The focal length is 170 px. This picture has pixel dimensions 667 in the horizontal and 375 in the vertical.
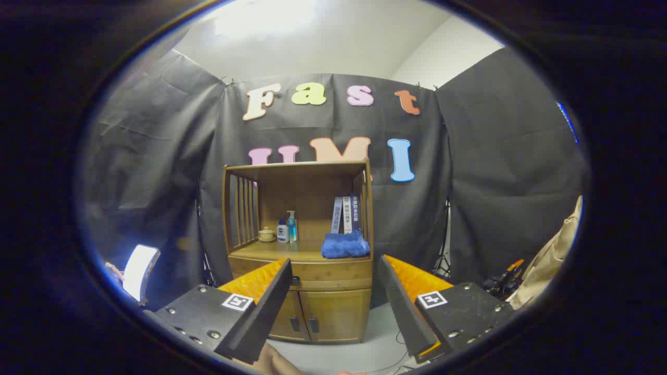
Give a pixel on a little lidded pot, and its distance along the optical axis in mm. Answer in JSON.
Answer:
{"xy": [267, 234], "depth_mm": 791}

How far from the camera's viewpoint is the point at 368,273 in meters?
0.55

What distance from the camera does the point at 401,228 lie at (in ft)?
3.21

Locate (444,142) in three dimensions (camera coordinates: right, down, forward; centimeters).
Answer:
(80.0, -44.1, 103.6)

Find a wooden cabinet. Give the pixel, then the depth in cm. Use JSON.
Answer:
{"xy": [307, 250], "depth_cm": 68.6}

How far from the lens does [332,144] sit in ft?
3.16

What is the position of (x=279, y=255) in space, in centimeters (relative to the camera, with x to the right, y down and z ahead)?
(-22.6, 27.1, 59.6)

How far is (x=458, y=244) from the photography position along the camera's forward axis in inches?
37.47

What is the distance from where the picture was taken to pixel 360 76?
3.407 ft

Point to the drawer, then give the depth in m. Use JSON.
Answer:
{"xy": [325, 275], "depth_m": 0.535}

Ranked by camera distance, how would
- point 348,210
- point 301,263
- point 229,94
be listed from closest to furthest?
point 301,263 < point 348,210 < point 229,94

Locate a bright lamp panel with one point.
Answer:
(138, 271)

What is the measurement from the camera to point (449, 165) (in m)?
1.03

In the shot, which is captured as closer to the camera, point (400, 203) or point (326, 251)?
point (326, 251)

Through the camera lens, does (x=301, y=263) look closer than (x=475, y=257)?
Yes

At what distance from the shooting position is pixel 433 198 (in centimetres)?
101.5

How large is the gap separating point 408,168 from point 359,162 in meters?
0.56

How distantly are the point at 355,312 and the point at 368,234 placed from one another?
40.4 centimetres

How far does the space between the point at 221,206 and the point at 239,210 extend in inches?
10.82

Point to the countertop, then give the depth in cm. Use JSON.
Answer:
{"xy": [281, 252], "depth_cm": 63.0}

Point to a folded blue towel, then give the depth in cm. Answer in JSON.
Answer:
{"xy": [345, 245], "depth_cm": 58.0}

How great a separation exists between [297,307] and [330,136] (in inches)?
40.14

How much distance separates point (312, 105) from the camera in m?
0.96
